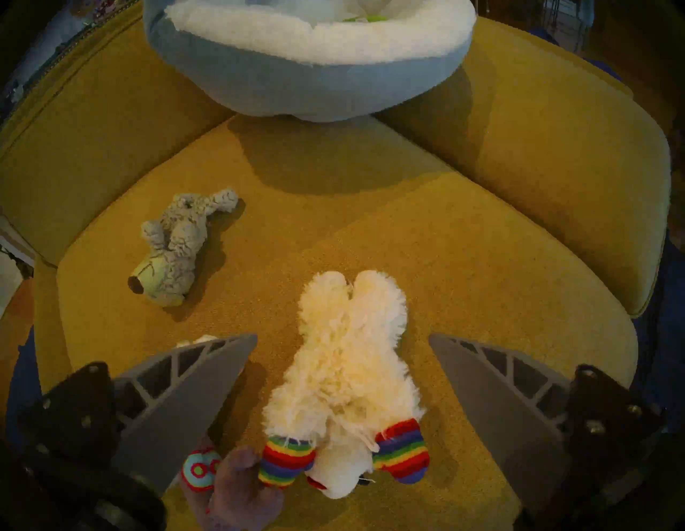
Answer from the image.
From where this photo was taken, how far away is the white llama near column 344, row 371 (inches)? Maybe 6.1 inches.
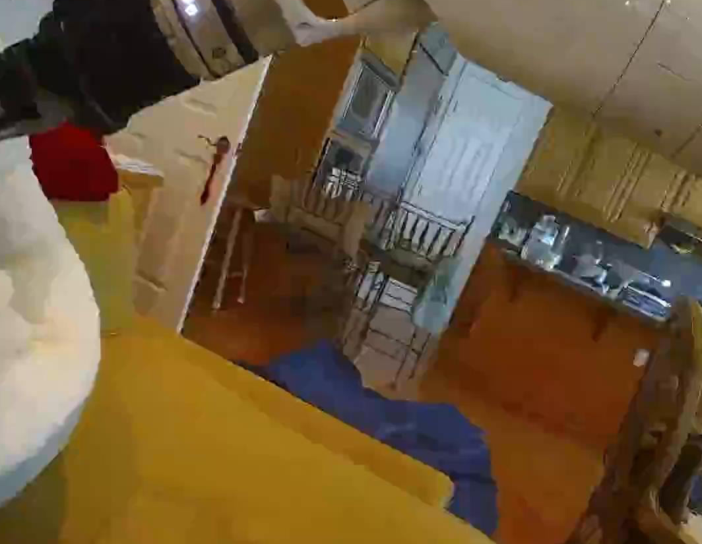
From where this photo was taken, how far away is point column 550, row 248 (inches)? Maybe 173.8 inches.
